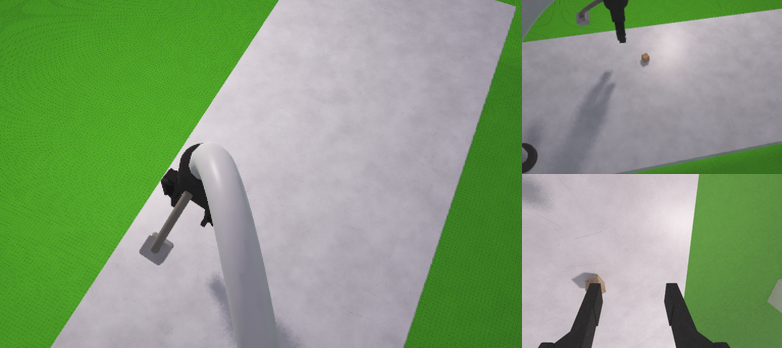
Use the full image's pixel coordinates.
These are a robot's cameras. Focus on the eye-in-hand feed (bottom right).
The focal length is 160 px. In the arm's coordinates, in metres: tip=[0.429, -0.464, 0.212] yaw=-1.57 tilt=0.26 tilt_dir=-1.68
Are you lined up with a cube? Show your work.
Cube: pixel (595, 280)
Where the gripper would land: (613, 236)
Error right in the image ≈ -0.035 m
Error up in the image ≈ -0.065 m
Image right, in the arm's axes = (cos(yaw), sin(yaw)) = (cos(-1.57), sin(-1.57)) = (0.001, -1.000)
Image up, in the arm's axes = (-sin(yaw), cos(yaw)) = (1.000, 0.001)
Move = error right · image right + error up · image up = -0.035 · (0.001, -1.000) + (-0.065) · (1.000, 0.001) = (-0.065, 0.035) m
Target = tip + move = (0.429, -0.464) + (-0.065, 0.035) = (0.364, -0.429) m
Distance to move = √((-0.065)² + 0.035²) = 0.074 m
Lined up (within 0.02 m)? 0.074 ≥ 0.02, so no
